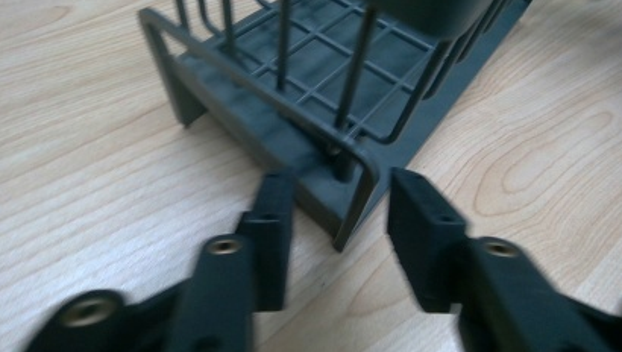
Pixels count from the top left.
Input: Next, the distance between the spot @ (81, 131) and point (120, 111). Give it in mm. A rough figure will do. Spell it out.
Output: Nineteen millimetres
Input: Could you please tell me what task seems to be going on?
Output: Possibly gripping the dark rack's corner
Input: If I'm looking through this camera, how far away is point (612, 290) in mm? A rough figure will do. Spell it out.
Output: One hundred thirty-seven millimetres
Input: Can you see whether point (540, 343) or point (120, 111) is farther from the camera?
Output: Point (120, 111)
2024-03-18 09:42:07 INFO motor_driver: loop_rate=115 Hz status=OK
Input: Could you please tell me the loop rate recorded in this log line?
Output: The recorded loop rate is 115 Hz.
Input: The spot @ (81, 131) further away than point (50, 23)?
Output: No
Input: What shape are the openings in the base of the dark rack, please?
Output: Roughly square or rectangular
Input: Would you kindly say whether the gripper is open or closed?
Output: Open
